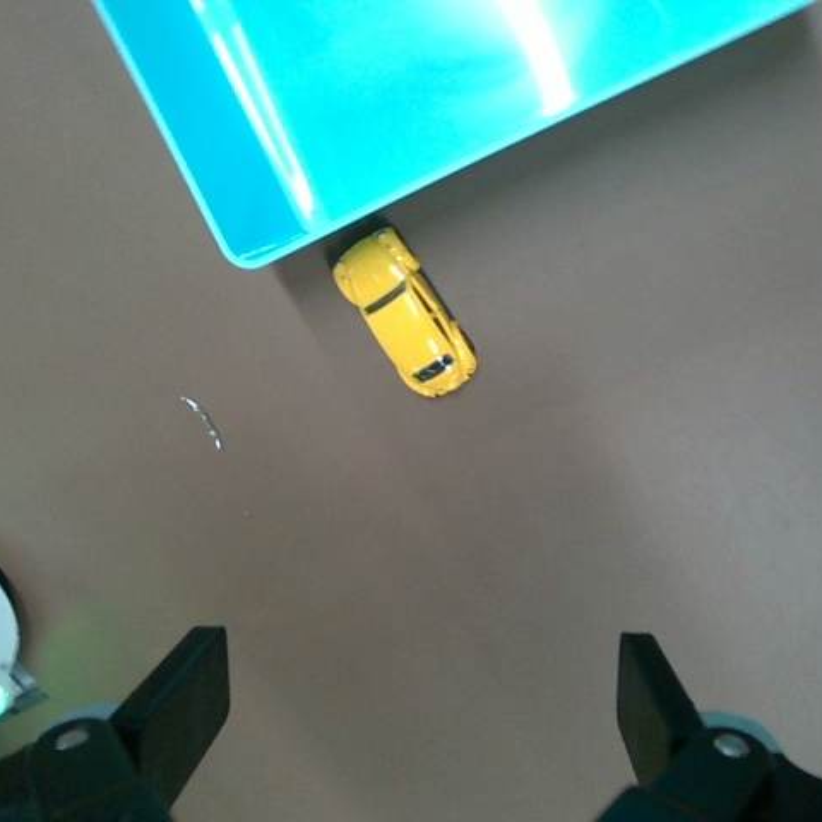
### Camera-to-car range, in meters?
0.387

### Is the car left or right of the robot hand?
left

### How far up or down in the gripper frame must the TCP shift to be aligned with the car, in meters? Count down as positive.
-0.103

